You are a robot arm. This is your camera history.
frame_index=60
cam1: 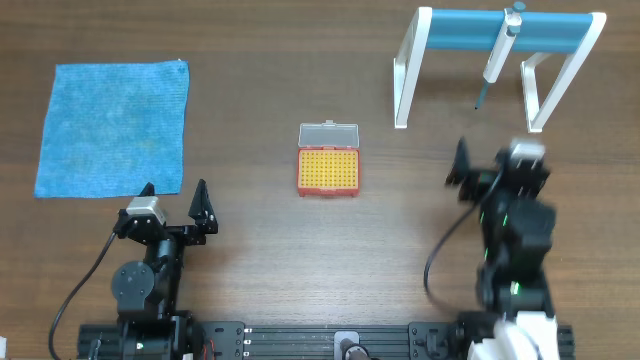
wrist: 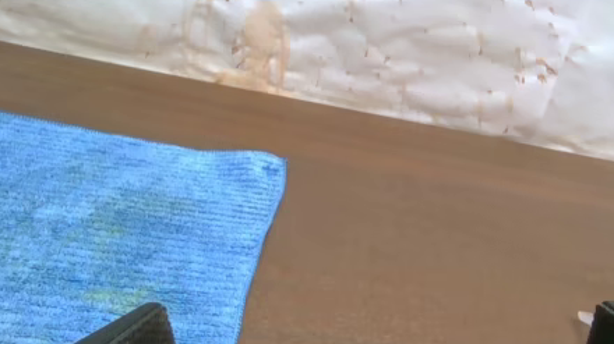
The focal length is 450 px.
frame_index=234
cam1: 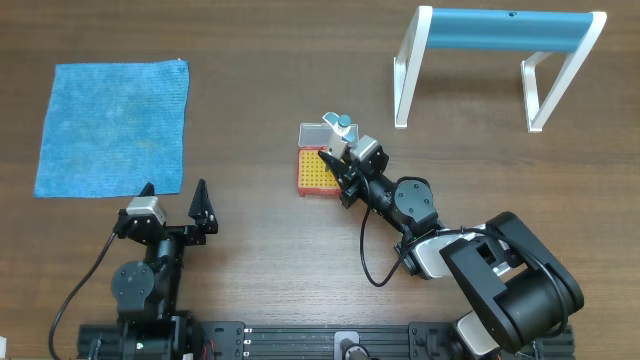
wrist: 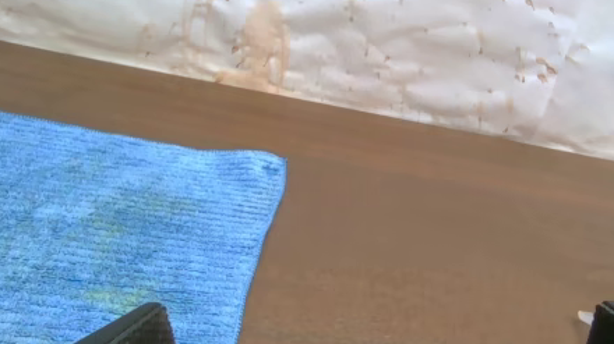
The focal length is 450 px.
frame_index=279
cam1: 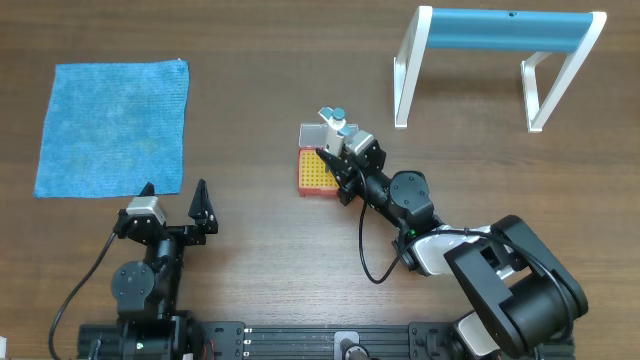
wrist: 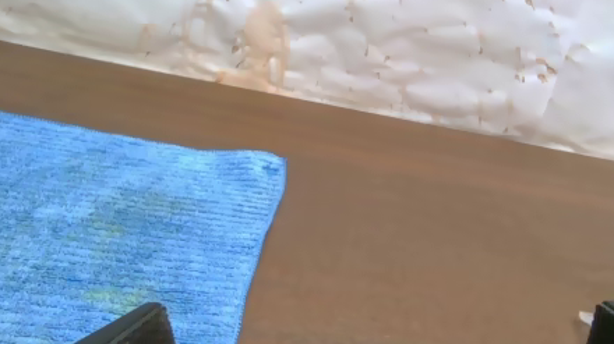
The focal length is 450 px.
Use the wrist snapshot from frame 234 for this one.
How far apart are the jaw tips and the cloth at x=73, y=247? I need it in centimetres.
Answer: About 29.9 cm.
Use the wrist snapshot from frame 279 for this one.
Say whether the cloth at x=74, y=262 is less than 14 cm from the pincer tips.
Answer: No.
